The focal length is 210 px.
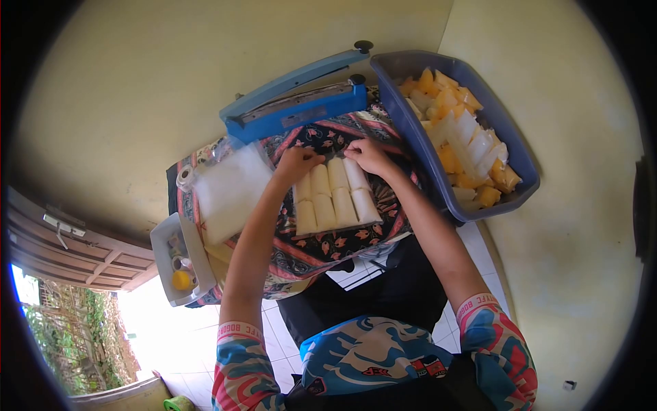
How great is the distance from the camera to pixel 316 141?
538 millimetres

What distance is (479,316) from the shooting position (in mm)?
225

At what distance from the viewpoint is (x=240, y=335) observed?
0.806 feet

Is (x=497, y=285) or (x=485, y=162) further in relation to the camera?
(x=497, y=285)

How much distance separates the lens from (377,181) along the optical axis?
1.641 feet

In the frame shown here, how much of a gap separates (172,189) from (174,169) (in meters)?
0.082

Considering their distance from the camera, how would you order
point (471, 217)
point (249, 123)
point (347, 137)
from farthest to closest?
point (347, 137) → point (249, 123) → point (471, 217)

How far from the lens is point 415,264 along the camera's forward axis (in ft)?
2.138

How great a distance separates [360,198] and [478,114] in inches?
19.61

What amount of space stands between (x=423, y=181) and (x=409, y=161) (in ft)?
0.216

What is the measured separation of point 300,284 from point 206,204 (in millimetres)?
336

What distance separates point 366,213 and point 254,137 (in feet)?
1.176

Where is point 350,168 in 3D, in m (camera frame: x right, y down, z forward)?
(0.048, -0.090, 0.481)

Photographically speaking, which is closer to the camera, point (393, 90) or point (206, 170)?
point (393, 90)

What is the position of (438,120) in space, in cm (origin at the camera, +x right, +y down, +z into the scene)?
(29.8, -24.0, 48.6)

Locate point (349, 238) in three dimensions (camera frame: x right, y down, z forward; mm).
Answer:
(45, 67, 459)

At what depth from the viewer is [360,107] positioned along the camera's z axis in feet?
1.817

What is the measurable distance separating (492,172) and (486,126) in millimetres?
158

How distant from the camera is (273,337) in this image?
101.0 cm

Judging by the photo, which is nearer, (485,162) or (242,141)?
(485,162)

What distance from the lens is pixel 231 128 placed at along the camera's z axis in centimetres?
47.6

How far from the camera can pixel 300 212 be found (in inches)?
18.19

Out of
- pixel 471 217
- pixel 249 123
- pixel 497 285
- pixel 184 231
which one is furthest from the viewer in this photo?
pixel 497 285
